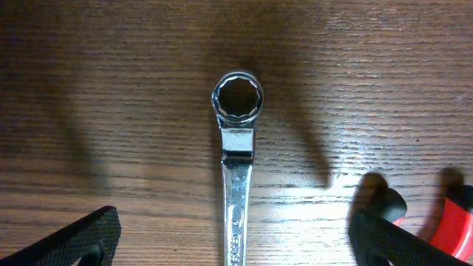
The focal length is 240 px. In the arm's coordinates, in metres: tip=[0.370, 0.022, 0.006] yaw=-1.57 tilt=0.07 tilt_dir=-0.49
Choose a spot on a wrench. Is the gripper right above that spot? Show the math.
Wrench: at (237, 115)
Where the gripper would land: (233, 213)
Offset right in the picture ≈ 0.002 m
Offset up in the picture ≈ 0.039 m
Picture right, in the arm's axes = (cos(yaw), sin(yaw)) = (cos(-1.57), sin(-1.57)) = (0.001, -1.000)
Picture up, in the arm's axes = (-sin(yaw), cos(yaw)) = (1.000, 0.001)
Move = offset right × picture right + offset up × picture up = 0.002 × (0.001, -1.000) + 0.039 × (1.000, 0.001) = (0.039, -0.002) m
Target = tip + move = (0.370, 0.022) + (0.039, -0.002) = (0.409, 0.020) m
Length of the move = √(0.039² + (-0.002)²) = 0.039 m
Lined up (within 0.02 m)? 0.039 ≥ 0.02, so no
